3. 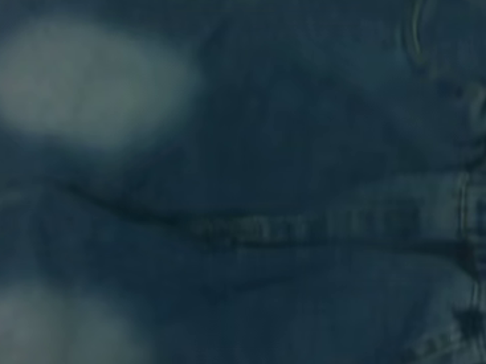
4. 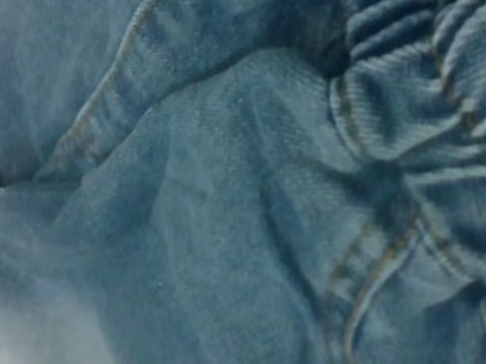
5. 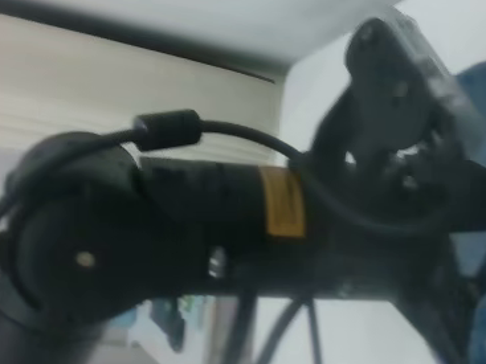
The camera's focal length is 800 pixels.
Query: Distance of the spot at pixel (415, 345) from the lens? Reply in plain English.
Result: Looks like 0.581 metres.
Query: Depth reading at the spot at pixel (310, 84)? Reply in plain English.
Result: Looks like 0.915 metres.
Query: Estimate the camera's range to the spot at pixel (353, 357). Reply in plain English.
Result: Maybe 0.683 metres.
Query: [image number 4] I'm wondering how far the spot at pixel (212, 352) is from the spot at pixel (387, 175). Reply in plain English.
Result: approx 0.108 metres
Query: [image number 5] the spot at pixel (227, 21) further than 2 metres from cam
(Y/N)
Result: N
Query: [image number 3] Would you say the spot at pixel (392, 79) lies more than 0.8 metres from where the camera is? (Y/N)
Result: N
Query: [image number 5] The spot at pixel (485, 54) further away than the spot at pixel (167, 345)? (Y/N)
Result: N
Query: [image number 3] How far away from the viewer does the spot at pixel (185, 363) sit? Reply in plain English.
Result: Roughly 0.483 metres.
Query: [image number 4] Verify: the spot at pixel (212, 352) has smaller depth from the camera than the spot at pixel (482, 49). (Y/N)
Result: N
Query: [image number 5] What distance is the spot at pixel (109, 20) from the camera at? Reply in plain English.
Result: It's 0.974 metres away.
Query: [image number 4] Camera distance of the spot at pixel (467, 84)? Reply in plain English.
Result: Close to 0.135 metres.
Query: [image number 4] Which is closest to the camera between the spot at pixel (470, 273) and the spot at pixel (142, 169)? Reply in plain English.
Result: The spot at pixel (470, 273) is nearer.
